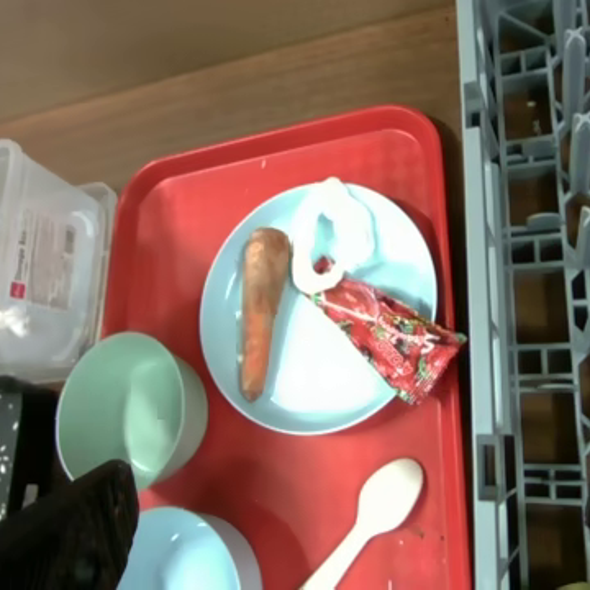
If the red wrapper gets towed away from the middle of the image, which side goes last, right or left?
A: left B: right
=> A
Would the red wrapper survive a crop that discards the right half of the image?
A: no B: yes
=> A
